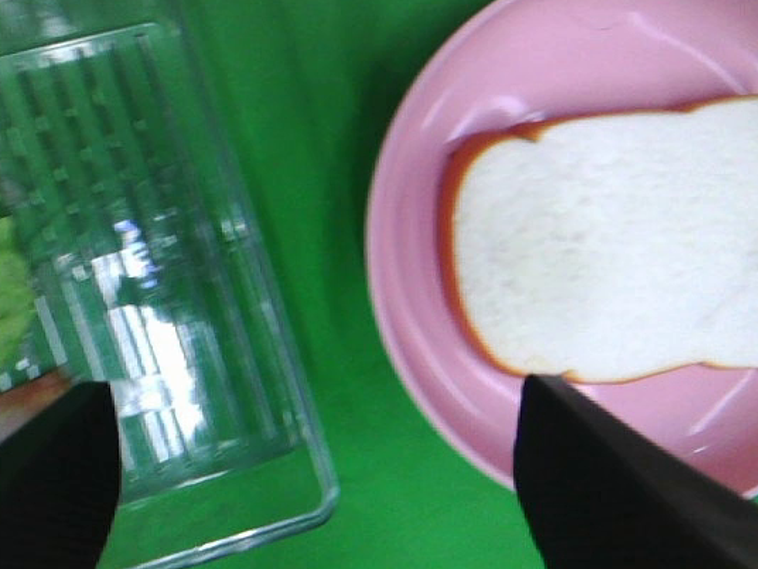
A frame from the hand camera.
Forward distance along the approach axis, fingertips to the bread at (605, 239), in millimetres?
138mm

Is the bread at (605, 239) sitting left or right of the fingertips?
Right

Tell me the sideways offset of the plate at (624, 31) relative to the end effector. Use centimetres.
Right 12.1cm

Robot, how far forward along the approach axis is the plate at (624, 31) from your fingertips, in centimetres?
17.7cm

